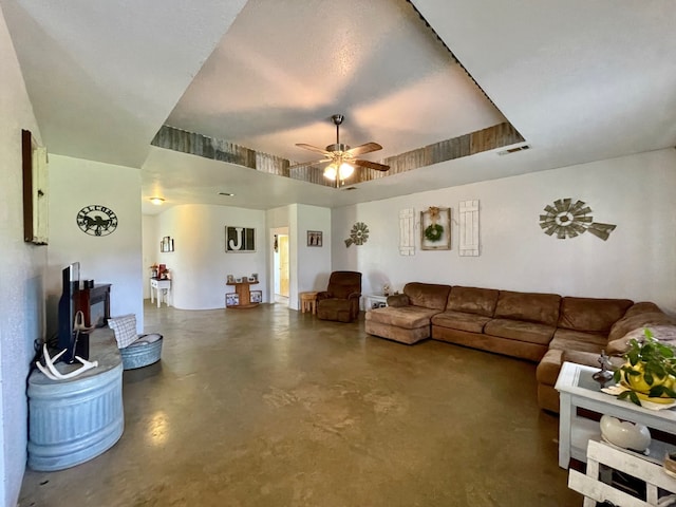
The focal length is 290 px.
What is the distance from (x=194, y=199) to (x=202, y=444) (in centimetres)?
553

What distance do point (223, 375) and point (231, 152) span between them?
9.13 ft

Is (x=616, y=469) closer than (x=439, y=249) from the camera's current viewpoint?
Yes

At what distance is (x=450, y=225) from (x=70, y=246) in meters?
5.66

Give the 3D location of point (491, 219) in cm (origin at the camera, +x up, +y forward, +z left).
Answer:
(58, 490, -260)

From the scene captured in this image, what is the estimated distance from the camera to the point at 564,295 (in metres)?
4.22

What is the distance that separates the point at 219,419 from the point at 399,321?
2.83 m

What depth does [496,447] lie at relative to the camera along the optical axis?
6.80 feet

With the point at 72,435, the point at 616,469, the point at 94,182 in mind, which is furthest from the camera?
the point at 94,182

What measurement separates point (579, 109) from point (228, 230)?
23.1 feet

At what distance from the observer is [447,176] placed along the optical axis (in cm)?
463

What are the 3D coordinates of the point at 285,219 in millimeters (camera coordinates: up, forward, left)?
(879, 7402, 1338)

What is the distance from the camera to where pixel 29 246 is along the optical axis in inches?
81.2

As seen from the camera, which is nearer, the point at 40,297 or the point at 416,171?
the point at 40,297

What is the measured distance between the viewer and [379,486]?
5.66ft

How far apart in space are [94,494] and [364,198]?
5754 mm

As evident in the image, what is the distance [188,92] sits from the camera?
260 cm

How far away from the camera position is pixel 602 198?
3.89 metres

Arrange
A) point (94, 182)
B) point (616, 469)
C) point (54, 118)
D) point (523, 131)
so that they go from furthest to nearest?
point (94, 182) → point (523, 131) → point (54, 118) → point (616, 469)

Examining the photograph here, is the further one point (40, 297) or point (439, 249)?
point (439, 249)

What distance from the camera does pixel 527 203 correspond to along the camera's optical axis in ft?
14.8

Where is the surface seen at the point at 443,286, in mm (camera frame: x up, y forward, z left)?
(-611, 5309, -1929)

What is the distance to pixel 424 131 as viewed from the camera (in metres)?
3.51
